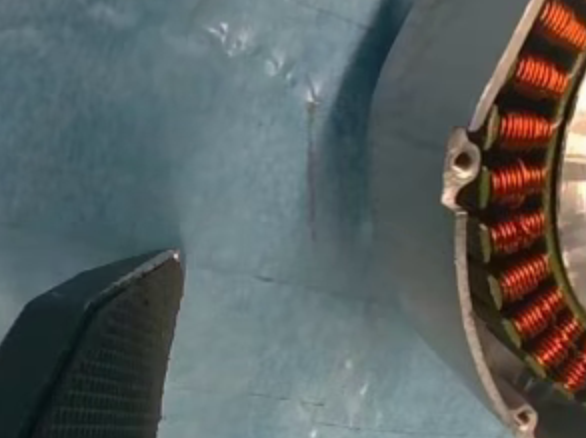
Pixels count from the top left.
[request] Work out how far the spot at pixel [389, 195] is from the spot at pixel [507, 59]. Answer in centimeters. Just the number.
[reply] 2.8
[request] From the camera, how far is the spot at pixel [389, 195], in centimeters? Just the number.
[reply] 10.5
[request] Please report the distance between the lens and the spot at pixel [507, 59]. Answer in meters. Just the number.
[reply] 0.084
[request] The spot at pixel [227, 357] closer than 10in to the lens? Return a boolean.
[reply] true
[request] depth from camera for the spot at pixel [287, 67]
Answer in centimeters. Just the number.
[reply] 10.8
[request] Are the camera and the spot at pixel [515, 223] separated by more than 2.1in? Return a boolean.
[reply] true
